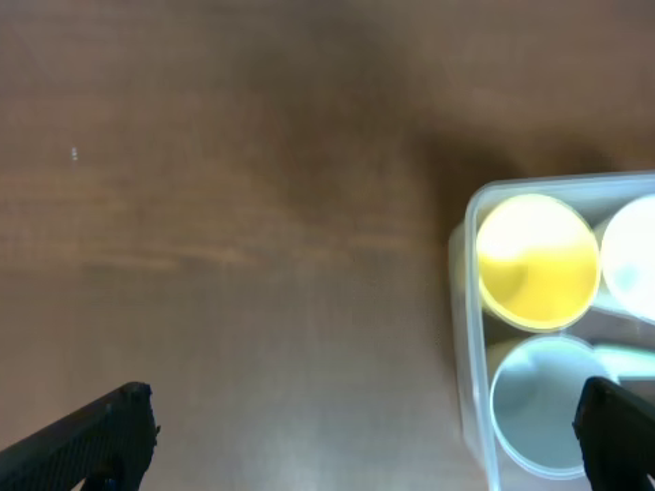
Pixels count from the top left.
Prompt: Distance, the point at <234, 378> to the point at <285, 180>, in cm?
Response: Around 15.6 centimetres

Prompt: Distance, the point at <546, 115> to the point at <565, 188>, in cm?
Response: Around 13.9 centimetres

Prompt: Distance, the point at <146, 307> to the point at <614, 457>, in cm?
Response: Around 32.6 centimetres

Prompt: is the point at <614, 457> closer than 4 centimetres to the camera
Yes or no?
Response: No

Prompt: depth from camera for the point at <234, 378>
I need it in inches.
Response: Around 13.2 inches

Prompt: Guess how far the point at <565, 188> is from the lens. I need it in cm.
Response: Around 24.9 centimetres

